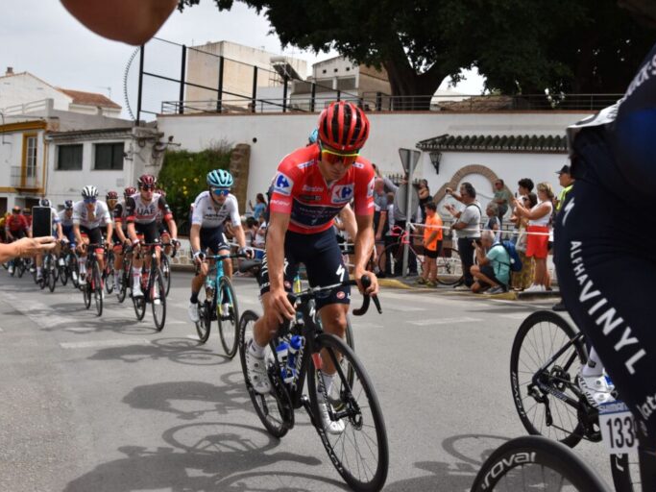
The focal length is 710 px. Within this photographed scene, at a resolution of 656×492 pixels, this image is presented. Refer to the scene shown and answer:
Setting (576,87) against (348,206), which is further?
(576,87)

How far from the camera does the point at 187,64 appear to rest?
3547cm

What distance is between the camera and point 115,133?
1377 inches

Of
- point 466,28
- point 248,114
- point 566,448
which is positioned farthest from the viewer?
point 248,114

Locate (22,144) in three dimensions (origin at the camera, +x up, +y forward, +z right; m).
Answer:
(6.60, 46.63, -19.89)

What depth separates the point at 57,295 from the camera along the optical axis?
14486 millimetres

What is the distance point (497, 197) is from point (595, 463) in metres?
12.9

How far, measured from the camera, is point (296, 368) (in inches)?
174

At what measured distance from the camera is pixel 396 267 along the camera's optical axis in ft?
55.7

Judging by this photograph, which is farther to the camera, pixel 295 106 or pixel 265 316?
pixel 295 106

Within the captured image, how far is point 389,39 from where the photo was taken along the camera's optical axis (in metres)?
26.4

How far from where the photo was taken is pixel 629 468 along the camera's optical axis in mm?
2382

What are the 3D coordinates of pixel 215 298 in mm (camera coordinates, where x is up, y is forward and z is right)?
(-593, 8087, -1274)

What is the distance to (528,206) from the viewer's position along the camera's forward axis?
13320 millimetres

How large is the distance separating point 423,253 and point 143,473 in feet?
41.2

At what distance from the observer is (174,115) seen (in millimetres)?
32781

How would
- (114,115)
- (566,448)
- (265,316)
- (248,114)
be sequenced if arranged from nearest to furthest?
(566,448), (265,316), (248,114), (114,115)

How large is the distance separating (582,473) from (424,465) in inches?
89.5

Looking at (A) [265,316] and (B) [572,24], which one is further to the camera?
(B) [572,24]

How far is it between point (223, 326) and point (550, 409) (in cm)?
459

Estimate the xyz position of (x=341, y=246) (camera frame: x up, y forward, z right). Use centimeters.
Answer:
(0, 691, 13)

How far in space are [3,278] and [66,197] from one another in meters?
21.5

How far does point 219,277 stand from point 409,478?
4413 mm
